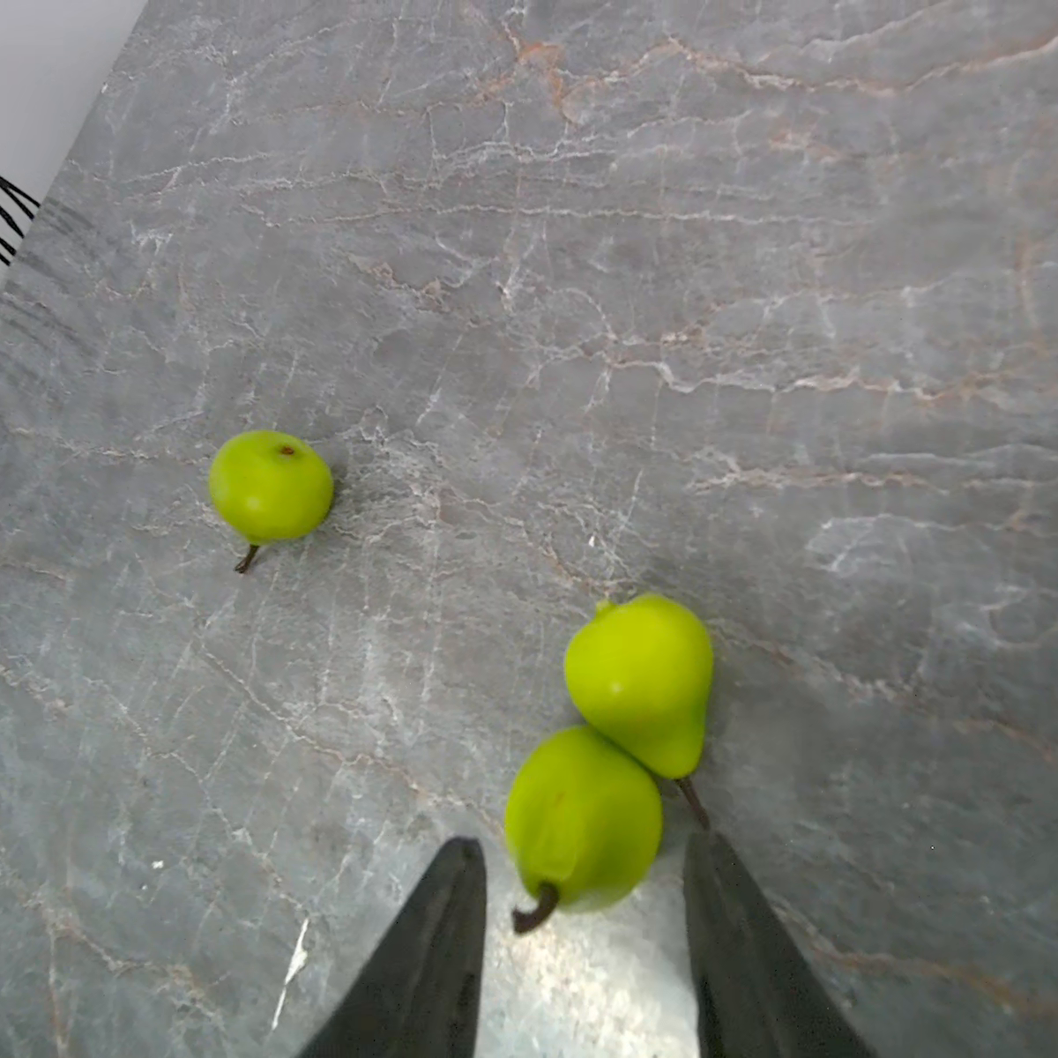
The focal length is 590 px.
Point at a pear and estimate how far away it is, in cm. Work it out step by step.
Position in the image: (584, 809)
Endpoints: (505, 834), (662, 818)
Apparent span = sqrt((662 - 505)^2 + (834 - 818)^2) = 158 px
Actual span: about 3.1 cm
Distance from the camera = focal length * actual span / apparent span = 590 * 3.1 / 158 = 11.6 cm
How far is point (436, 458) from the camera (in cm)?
17.5
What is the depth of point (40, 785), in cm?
20.8
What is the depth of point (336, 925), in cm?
15.4
